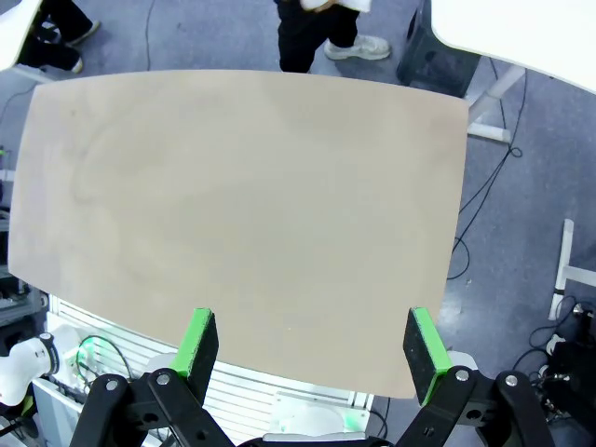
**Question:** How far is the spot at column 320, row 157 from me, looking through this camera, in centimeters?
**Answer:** 61.9 centimeters

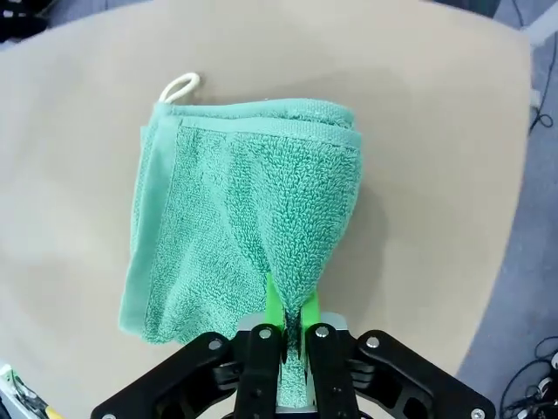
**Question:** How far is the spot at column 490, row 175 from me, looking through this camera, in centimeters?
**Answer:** 17.0 centimeters

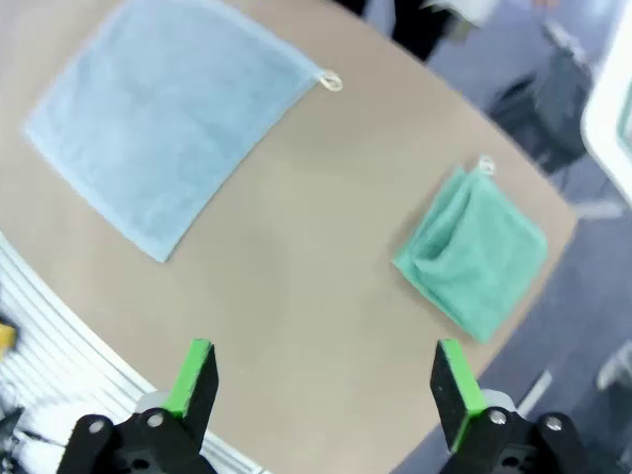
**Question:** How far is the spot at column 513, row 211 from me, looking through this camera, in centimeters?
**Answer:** 48.9 centimeters

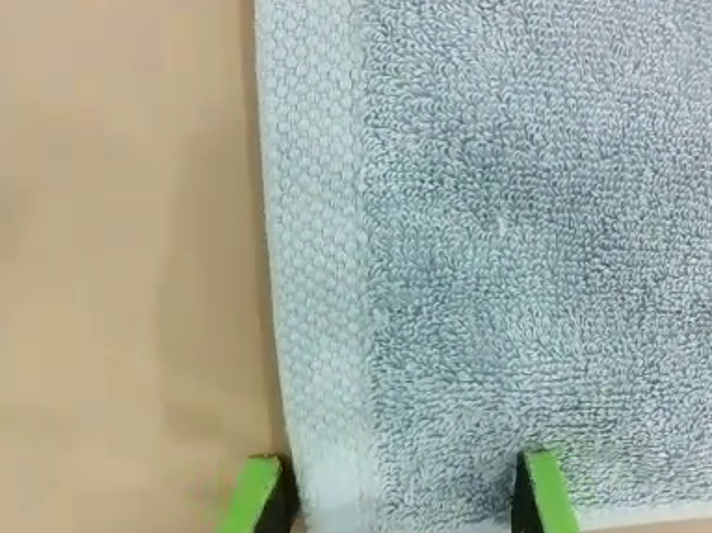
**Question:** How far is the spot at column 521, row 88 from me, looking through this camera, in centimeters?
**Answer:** 12.3 centimeters

